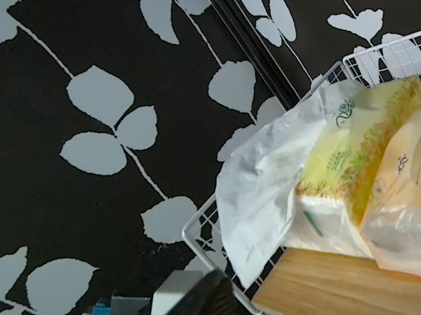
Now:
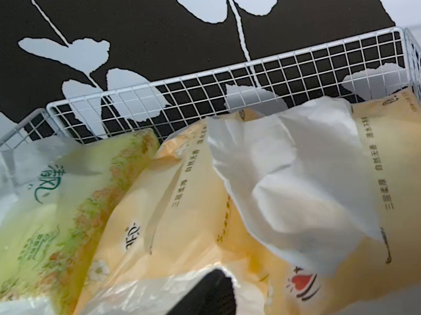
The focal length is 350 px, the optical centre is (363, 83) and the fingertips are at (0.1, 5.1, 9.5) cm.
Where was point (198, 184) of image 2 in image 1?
out of view
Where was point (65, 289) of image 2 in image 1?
[355, 199]
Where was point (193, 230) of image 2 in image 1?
out of view
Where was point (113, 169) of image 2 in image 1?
[388, 107]
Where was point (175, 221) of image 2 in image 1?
out of view
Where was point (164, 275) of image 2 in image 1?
out of view
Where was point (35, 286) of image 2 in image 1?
[336, 191]
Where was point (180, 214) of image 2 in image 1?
out of view
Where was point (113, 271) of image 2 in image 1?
[387, 191]
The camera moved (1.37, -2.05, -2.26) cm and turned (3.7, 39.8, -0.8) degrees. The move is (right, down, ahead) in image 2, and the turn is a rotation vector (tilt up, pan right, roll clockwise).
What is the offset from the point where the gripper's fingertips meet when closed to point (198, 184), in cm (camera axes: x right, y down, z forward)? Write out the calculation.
Match in image 1: out of view, so can't triangulate
Estimated depth ~ 18.3 cm
Right of the camera ~ -8.7 cm
Down from the camera ~ 4.9 cm
Offset = (right, down, depth) - fingertips = (-8.7, 4.9, 18.3) - (0.1, 5.1, 9.5) = (-8.8, -0.2, 8.8) cm
Would the fingertips close on that exact spot? no
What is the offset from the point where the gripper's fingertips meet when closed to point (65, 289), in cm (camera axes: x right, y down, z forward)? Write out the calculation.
Match in image 1: (355, 199)
Lens distortion: small, but non-square pixels can throw off triangulation
Estimated depth ~ 16.5 cm
Right of the camera ~ -14.1 cm
Down from the camera ~ 9.1 cm
Offset = (right, down, depth) - fingertips = (-14.1, 9.1, 16.5) - (0.1, 5.1, 9.5) = (-14.2, 4.0, 7.0) cm
Would the fingertips close on that exact spot? no
